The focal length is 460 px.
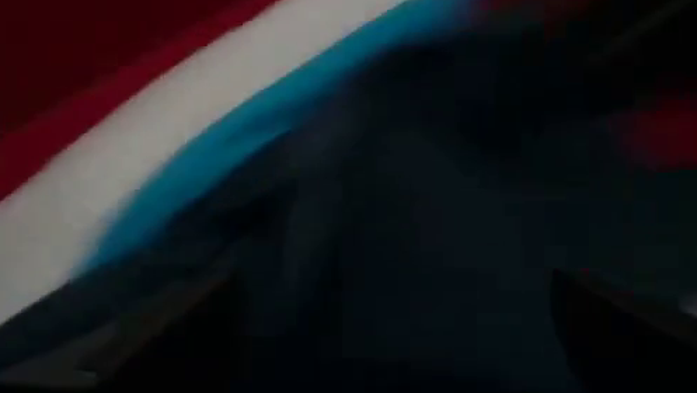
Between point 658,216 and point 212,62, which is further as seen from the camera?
point 212,62

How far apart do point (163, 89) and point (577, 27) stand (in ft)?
0.746

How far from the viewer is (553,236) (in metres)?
0.205

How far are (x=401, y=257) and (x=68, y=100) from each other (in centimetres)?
21.6

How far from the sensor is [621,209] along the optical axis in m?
0.211

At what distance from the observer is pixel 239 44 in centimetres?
30.1

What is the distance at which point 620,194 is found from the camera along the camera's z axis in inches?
8.51

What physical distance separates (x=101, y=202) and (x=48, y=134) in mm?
58

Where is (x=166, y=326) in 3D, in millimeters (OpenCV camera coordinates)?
(-29, 21, 73)

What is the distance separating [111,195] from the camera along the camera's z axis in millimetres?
244

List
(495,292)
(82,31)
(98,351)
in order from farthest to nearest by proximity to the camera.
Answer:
1. (82,31)
2. (495,292)
3. (98,351)

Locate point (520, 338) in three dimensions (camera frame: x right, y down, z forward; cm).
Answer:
(7.2, 5.9, 18.3)

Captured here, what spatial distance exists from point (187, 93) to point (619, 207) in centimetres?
24.6

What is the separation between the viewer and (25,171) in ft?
0.820

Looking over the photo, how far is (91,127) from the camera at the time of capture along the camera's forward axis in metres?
0.264

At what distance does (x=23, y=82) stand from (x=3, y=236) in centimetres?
8.3

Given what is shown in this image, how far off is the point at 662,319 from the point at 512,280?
4.78 inches

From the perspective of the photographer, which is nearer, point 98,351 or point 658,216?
point 98,351

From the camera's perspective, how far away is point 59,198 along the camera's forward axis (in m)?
0.244

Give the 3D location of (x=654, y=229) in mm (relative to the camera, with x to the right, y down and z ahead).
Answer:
(145, 16, 206)

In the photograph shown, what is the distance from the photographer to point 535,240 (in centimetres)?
20.4

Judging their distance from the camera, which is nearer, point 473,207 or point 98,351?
point 98,351

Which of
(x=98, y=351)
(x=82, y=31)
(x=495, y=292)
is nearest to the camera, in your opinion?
(x=98, y=351)
